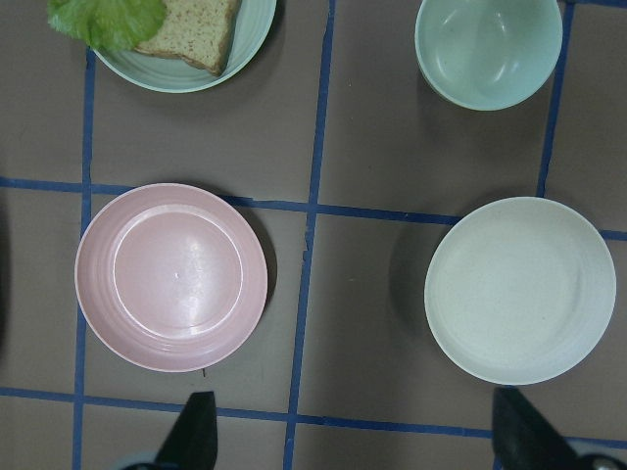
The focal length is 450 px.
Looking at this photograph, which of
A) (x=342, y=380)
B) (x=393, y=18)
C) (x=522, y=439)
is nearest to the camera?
(x=522, y=439)

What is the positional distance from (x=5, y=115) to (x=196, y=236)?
0.779 ft

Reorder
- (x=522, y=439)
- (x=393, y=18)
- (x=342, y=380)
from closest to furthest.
(x=522, y=439) < (x=393, y=18) < (x=342, y=380)

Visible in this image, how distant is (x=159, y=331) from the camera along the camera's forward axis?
50.6 cm

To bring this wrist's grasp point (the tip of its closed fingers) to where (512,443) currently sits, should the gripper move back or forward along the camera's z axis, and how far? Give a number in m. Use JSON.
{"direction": "back", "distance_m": 0.028}

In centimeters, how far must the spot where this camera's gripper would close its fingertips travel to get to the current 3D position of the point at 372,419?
39.4

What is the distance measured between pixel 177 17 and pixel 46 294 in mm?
329

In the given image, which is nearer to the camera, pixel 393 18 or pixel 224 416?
pixel 393 18

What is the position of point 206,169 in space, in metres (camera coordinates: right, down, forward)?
(-0.118, -0.072, 0.488)

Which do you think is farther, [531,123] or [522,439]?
[531,123]

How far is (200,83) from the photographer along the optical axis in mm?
464

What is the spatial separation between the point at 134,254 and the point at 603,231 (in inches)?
20.17

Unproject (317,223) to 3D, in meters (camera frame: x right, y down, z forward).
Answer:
(0.002, -0.014, 0.494)

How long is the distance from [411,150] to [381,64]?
0.311ft

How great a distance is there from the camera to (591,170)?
487mm

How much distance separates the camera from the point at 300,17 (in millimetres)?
468

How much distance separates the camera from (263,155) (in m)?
0.48

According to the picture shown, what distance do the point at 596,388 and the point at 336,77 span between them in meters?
0.45

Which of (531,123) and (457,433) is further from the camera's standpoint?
(457,433)

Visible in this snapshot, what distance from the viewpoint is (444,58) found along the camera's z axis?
46.3 cm

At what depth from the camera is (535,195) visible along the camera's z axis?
49.0 cm

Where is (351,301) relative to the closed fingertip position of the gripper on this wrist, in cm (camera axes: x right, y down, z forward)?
(2.6, 1.4, 34.4)

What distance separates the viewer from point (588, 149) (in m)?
0.48

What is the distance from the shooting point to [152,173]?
1.603 ft

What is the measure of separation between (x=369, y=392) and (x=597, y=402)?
26.1 centimetres

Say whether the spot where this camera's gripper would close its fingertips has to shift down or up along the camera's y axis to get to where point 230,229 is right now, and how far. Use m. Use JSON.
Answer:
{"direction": "up", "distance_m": 0.065}

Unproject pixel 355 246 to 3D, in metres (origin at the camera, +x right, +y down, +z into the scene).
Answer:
(0.043, 0.010, 0.497)
